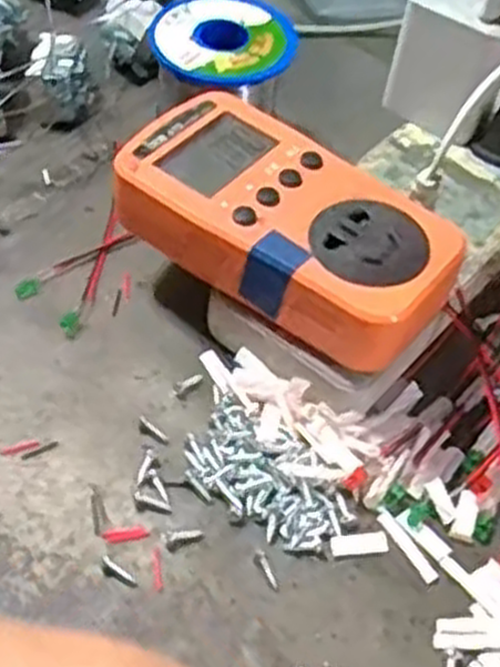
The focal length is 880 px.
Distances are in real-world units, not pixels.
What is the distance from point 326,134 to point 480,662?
26.8cm

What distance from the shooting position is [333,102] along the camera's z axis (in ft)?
1.574

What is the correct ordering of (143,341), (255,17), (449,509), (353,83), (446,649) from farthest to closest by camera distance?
(353,83) → (255,17) → (143,341) → (449,509) → (446,649)

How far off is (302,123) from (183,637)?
0.275 m

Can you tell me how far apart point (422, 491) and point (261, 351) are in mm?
77

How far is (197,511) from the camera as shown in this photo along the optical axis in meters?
0.316

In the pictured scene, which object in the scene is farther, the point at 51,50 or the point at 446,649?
the point at 51,50

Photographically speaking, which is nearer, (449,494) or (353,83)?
(449,494)

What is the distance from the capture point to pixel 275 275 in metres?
0.312

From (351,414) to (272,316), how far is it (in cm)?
4.8

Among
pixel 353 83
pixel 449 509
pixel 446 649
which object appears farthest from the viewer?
pixel 353 83

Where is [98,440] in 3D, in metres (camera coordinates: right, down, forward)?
(-0.057, 0.040, 0.331)

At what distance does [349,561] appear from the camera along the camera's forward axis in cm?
31.2

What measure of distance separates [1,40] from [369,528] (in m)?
0.290

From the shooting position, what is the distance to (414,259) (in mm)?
313

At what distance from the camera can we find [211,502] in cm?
31.8

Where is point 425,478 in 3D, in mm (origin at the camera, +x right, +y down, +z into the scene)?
(64, 53, 330)

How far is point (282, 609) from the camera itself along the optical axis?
30.0 centimetres

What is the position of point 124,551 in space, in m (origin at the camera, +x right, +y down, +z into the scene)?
(-0.043, 0.075, 0.304)

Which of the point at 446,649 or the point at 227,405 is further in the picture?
the point at 227,405

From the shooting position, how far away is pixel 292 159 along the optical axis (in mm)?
338

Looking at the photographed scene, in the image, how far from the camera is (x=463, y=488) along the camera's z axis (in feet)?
1.089

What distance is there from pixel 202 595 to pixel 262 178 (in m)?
0.151
